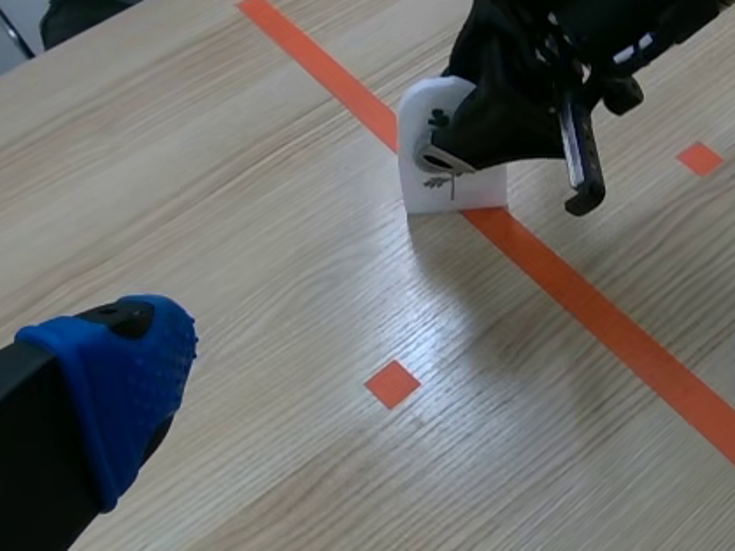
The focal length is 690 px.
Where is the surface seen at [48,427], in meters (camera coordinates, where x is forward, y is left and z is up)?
(0.081, 0.037, -0.018)

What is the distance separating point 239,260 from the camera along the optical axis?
0.397 meters

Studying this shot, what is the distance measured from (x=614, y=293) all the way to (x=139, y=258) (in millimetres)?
268

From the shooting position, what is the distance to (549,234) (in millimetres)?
369

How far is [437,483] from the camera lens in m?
0.306

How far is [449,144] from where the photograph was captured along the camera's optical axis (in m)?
0.311

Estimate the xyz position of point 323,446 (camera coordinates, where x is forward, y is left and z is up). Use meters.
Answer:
(0.326, 0.021, -0.081)

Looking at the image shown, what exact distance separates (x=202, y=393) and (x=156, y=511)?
0.197ft

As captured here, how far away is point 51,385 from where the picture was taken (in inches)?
3.23

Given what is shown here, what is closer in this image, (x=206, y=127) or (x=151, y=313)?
(x=151, y=313)

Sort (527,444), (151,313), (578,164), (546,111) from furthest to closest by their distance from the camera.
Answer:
(527,444) > (546,111) > (578,164) > (151,313)

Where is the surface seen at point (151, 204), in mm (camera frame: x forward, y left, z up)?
(433, 132, 43)

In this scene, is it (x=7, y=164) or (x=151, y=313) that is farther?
(x=7, y=164)

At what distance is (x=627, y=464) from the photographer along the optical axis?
0.295 m

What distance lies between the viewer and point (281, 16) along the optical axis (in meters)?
0.518

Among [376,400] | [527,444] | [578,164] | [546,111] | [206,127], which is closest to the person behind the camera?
[578,164]

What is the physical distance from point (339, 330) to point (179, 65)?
0.260 m

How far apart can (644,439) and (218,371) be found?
0.211 meters

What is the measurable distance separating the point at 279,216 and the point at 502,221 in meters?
0.129

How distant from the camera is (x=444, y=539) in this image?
0.957 ft

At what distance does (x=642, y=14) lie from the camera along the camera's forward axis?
9.38 inches

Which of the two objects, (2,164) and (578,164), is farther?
(2,164)

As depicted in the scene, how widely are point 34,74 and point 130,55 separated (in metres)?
0.074
